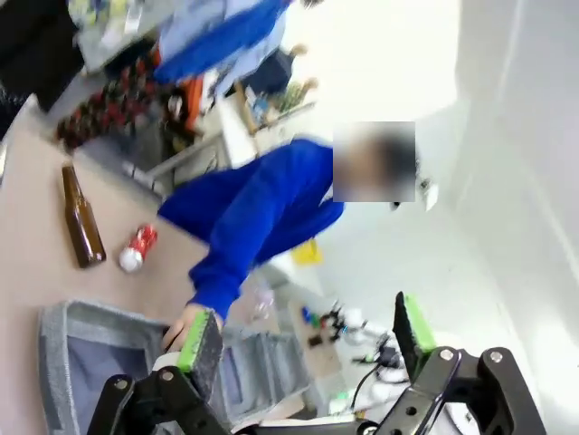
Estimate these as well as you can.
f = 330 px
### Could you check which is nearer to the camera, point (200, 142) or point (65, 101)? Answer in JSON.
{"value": "point (65, 101)"}

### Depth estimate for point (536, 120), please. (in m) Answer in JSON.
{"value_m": 1.62}

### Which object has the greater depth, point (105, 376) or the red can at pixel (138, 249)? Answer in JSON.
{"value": "red can at pixel (138, 249)"}

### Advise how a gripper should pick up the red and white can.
Grip it around the middle with light, even pressure so that it doesn't get dented.

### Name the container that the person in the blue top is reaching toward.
A grey fabric bin

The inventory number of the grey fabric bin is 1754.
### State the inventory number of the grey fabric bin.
1754

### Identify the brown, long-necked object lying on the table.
It is an empty-looking brown glass bottle.

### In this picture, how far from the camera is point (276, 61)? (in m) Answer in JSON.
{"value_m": 2.43}

